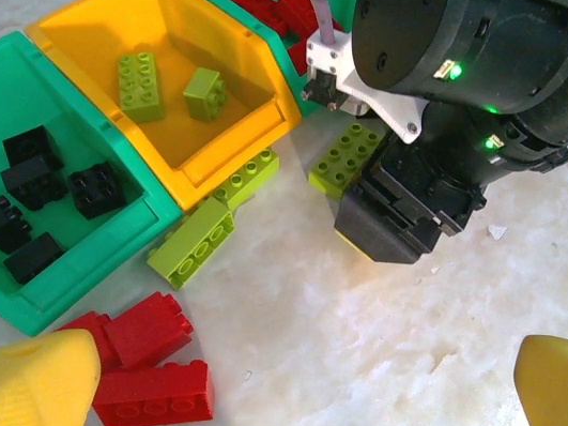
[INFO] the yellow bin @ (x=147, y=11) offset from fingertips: left 14 cm / up 6 cm / forward 33 cm
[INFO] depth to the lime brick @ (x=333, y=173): 33 cm
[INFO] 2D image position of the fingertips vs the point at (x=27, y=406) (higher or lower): higher
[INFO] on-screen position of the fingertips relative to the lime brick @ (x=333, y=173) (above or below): below
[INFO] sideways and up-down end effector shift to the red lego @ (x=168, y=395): left 8 cm / down 13 cm
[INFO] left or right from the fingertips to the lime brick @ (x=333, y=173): right
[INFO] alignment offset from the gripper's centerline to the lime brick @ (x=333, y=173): right 2 cm / down 5 cm
